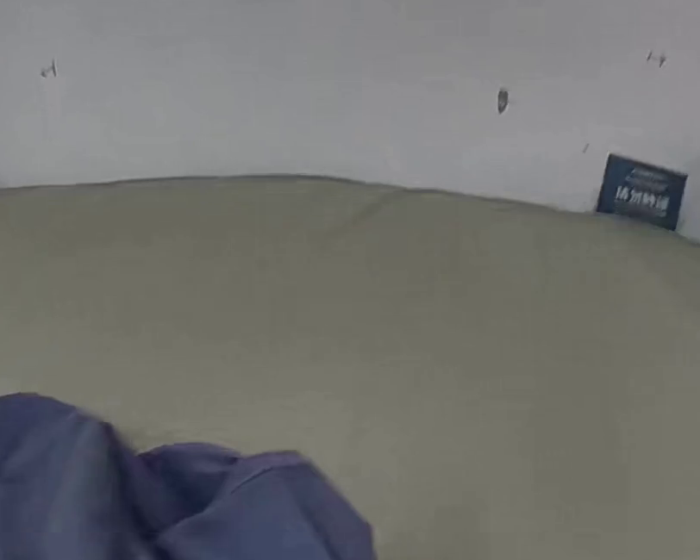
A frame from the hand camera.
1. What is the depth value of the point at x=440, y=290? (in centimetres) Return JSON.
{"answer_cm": 50.3}
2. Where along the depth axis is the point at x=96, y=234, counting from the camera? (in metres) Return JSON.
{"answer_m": 0.662}
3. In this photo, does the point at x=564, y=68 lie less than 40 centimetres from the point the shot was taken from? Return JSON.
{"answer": false}
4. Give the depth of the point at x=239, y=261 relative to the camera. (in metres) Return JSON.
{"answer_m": 0.557}
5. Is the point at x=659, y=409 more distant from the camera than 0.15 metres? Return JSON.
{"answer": true}
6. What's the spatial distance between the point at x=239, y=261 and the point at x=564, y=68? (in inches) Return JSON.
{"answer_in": 26.5}
